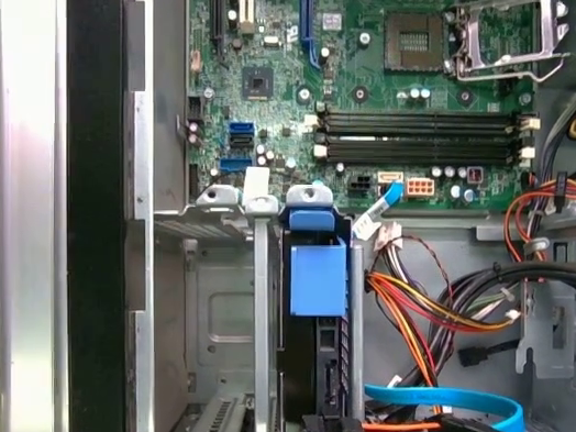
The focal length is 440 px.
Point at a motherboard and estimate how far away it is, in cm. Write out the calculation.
Pixel: (339, 93)
Endpoints: (188, 106), (532, 106)
Apparent size = 532 - 188 = 344 px
Real size ~ 24.2 cm
Depth = focal length * real size / apparent size = 440 * 24.2 / 344 = 31.0 cm
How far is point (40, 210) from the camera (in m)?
0.31
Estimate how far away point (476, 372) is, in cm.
32.2
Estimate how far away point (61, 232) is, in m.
0.31
